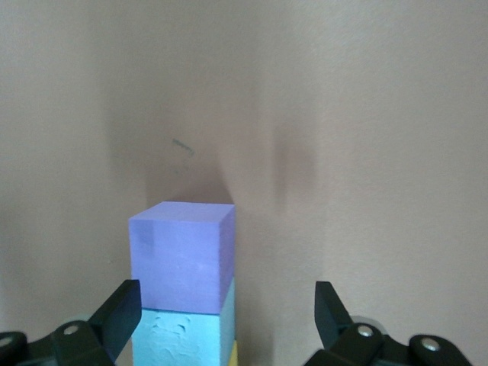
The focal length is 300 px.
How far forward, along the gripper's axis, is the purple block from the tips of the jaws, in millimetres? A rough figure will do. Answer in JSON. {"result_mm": 18}
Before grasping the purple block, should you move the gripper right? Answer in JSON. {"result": false}
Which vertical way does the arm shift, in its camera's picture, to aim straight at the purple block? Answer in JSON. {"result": "up"}
